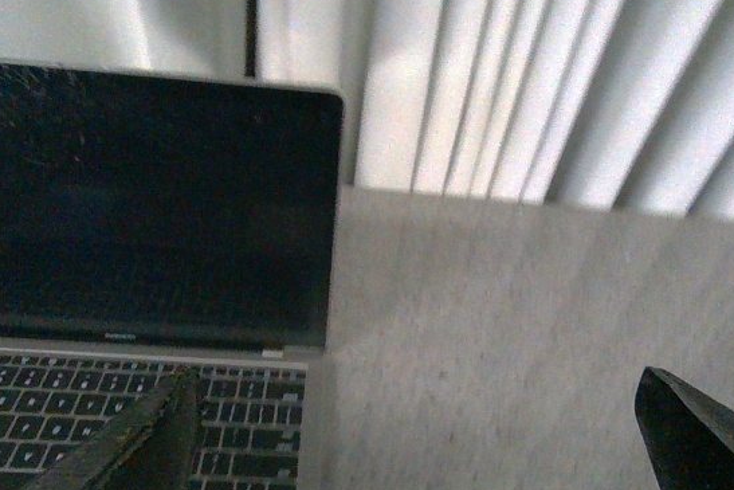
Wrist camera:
Query: What translation of the gripper, in its own frame, lands the fingertips on the keyboard at (12, 412)?
Result: 9.5 inches left, then 7.5 inches down, then 7.0 inches forward.
